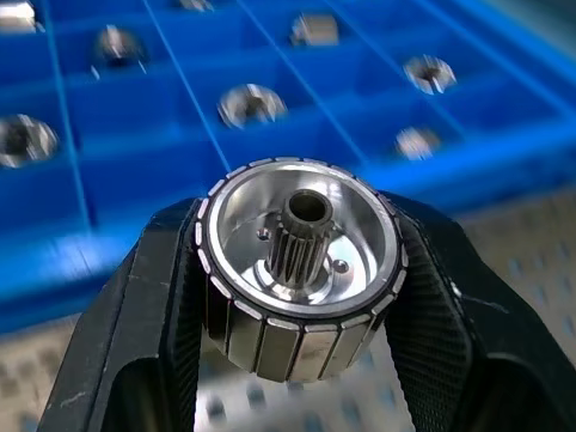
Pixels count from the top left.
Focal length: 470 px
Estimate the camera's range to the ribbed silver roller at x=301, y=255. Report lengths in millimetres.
73 mm

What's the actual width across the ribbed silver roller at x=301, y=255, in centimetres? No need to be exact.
3 cm

